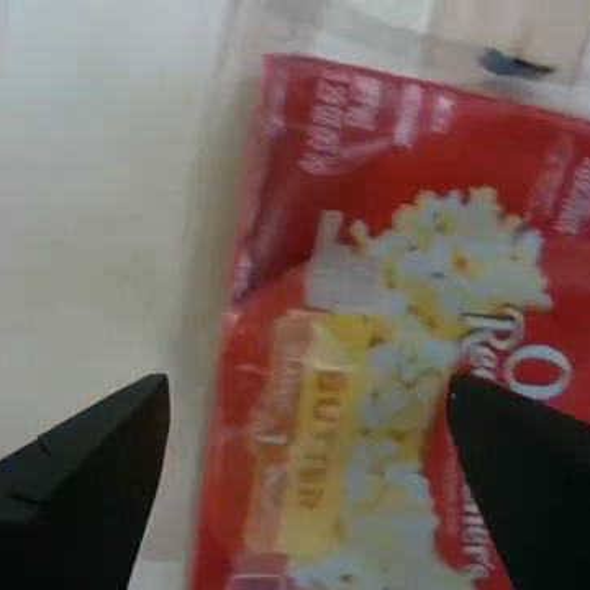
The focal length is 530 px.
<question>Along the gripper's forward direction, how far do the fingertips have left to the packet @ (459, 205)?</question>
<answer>15 mm</answer>
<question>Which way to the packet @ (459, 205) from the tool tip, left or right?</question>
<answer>right</answer>
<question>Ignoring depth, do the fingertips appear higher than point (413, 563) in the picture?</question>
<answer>yes</answer>
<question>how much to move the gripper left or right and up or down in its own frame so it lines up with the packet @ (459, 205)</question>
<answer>31 mm to the right and 36 mm up</answer>
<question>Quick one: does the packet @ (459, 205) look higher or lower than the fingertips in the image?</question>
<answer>higher</answer>
